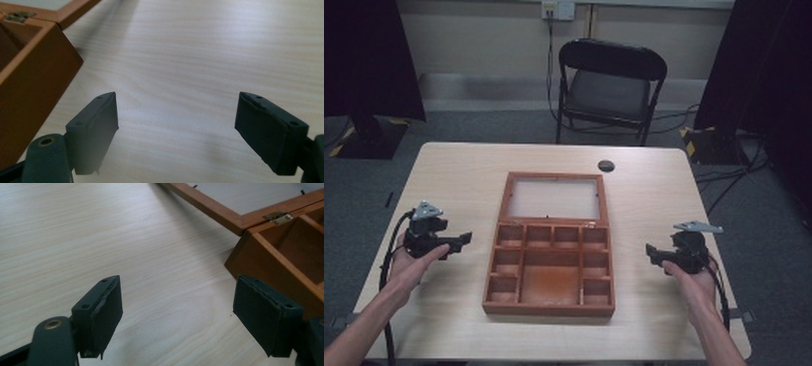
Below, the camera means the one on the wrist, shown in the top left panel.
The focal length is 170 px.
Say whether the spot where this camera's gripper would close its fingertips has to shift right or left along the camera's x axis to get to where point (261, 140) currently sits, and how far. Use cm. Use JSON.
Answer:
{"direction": "right", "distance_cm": 3.8}

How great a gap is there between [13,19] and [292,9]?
0.983 feet

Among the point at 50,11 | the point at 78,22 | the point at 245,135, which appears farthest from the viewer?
the point at 78,22

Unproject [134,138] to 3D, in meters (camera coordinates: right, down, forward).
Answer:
(-0.023, 0.039, 0.139)

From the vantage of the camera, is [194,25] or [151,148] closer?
[151,148]

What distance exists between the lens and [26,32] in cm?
15.3

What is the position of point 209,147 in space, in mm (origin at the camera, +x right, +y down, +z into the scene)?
(38, 45, 131)

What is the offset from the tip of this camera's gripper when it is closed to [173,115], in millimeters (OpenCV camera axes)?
(1, 15, 34)

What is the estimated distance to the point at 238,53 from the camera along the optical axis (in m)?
0.174

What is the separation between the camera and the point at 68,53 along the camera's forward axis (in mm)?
161

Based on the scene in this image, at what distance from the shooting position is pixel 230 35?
0.187 m

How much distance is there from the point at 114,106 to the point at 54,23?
105 mm

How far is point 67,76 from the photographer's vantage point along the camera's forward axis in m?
0.167

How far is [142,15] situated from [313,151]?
21.0 cm

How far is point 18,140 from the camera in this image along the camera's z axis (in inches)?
5.29

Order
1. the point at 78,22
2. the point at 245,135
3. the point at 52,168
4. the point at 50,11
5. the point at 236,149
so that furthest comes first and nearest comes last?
the point at 78,22 → the point at 50,11 → the point at 236,149 → the point at 245,135 → the point at 52,168

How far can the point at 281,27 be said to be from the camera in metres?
0.187

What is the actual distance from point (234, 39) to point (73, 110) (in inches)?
7.18

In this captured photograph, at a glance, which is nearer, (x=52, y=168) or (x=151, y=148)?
(x=52, y=168)

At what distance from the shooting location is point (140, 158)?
0.131 m

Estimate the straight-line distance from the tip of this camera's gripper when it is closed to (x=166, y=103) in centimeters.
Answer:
4.0

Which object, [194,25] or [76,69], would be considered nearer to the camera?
[76,69]

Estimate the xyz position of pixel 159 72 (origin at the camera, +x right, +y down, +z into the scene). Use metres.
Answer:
(-0.002, -0.019, 0.169)

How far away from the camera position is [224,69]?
16.5 centimetres

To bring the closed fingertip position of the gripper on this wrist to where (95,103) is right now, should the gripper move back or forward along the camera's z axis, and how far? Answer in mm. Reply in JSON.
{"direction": "back", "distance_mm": 32}

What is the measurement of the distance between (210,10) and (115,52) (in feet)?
0.428

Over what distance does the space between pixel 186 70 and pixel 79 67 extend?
0.115 m
